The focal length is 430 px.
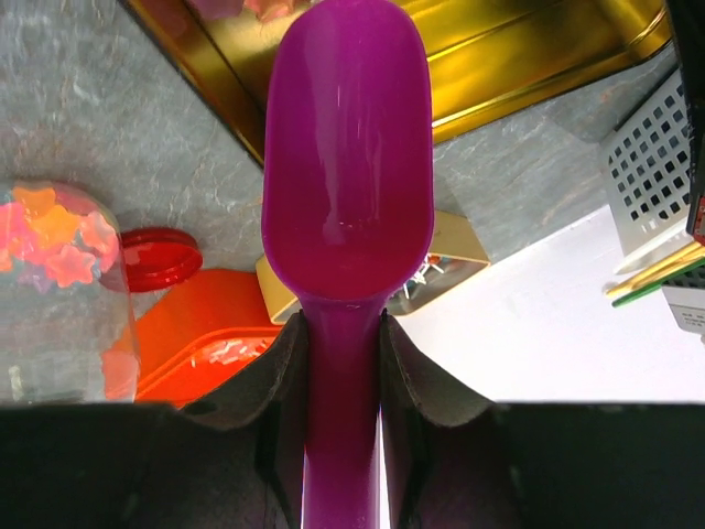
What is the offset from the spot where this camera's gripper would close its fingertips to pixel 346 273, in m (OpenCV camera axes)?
(0.001, -0.019, -0.034)

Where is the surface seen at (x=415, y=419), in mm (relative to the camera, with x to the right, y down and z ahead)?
(10, 24, 66)

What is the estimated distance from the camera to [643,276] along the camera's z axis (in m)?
0.354

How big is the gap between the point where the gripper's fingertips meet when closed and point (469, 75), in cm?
12.2

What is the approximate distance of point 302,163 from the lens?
4.44 inches

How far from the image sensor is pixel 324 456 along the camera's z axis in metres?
0.119

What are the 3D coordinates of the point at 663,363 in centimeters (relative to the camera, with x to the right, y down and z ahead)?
(36.1, 11.2, 49.1)

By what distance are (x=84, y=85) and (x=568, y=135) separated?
0.332 m

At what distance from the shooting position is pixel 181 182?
0.782 feet

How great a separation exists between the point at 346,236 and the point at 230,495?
71 millimetres

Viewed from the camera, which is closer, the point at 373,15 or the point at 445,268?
the point at 373,15

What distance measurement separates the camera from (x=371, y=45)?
0.366ft

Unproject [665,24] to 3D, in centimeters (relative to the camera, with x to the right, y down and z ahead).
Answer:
(12.3, -9.4, 16.6)

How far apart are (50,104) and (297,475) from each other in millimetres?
174

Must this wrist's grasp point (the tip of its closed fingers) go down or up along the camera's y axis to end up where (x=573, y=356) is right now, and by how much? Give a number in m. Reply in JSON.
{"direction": "down", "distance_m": 0.094}

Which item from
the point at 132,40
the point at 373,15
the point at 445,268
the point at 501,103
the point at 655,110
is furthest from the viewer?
the point at 445,268

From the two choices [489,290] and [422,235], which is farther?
[489,290]

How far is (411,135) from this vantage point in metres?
0.113

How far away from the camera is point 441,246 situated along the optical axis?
345 millimetres

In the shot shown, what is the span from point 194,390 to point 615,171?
46.0 cm

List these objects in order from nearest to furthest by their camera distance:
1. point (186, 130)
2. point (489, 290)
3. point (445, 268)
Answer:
point (186, 130), point (445, 268), point (489, 290)

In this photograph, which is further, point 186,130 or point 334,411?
point 186,130

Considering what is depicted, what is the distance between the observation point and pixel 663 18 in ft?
0.544

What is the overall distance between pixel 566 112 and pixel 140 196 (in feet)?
0.968

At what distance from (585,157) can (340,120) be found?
36.0 centimetres

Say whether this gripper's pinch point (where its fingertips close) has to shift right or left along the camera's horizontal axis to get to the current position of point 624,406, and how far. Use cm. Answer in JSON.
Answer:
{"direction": "right", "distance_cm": 2.4}

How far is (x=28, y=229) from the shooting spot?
19.1cm
